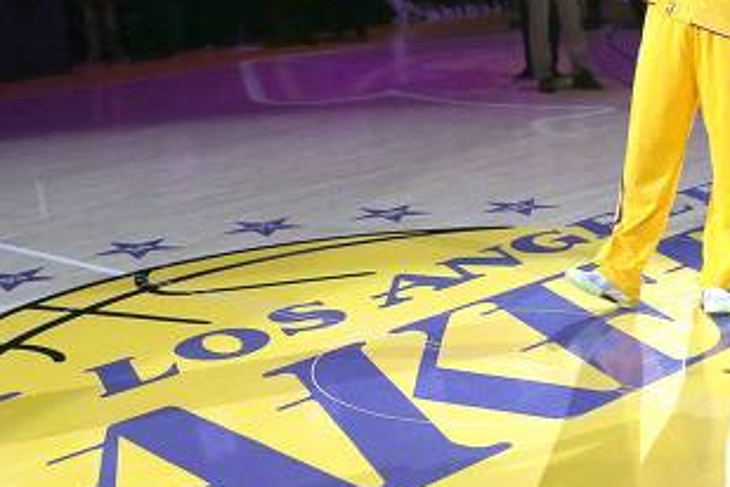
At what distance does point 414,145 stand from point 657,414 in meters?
4.43

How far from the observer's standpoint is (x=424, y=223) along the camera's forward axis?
6.70m

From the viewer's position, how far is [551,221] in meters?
6.66

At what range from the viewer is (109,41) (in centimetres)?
1302

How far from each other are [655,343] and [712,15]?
3.40 ft

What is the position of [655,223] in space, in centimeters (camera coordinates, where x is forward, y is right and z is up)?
(519, 95, 7)

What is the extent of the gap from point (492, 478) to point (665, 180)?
1584 millimetres

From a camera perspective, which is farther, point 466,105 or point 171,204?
point 466,105

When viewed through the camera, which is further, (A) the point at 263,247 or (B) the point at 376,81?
(B) the point at 376,81

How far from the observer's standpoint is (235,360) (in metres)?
4.90

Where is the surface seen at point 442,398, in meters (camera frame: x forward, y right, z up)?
(4.50, 0.22, -0.44)

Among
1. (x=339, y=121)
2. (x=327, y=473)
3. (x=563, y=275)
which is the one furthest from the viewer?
(x=339, y=121)

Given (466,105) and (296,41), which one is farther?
(296,41)

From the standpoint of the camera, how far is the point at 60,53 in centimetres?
1249

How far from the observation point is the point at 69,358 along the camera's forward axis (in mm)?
5003

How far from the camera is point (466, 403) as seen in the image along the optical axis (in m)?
4.46

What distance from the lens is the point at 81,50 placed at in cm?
1316

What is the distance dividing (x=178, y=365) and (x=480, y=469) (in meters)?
1.24

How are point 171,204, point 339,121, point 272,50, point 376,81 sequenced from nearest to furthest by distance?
1. point 171,204
2. point 339,121
3. point 376,81
4. point 272,50

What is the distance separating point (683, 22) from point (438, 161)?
3198 mm

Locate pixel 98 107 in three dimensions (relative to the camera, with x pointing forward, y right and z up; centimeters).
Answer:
(1063, -179, 91)

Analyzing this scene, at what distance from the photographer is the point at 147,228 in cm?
682

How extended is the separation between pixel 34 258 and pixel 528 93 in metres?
4.80
